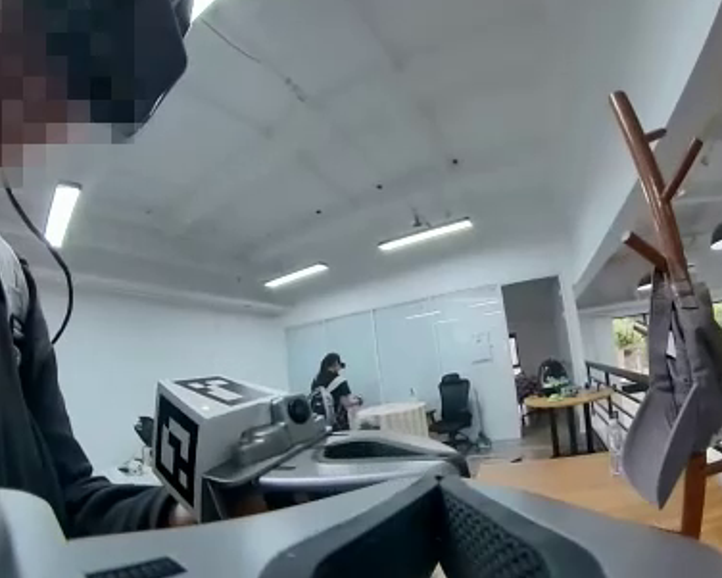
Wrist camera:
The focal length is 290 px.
Q1. In this photo, does the spot at (338, 300) lie less than 2.3m from the point the shot was taken from? (yes/no)
A1. No.

Q2. is the office chair at (454, 406) more distant from the lens than the stand at (659, 200)
(yes/no)
A2. Yes.

Q3. What distance separates the spot at (333, 133) from the camera? Use m.
A3. Roughly 2.99m.

Q4. Which has more distance from the camera: the spot at (189, 365) or the spot at (546, 219)?
A4. That would be the spot at (189, 365).

Q5. Camera-to-spot at (385, 158) range? Use m.
A5. Around 3.36m.

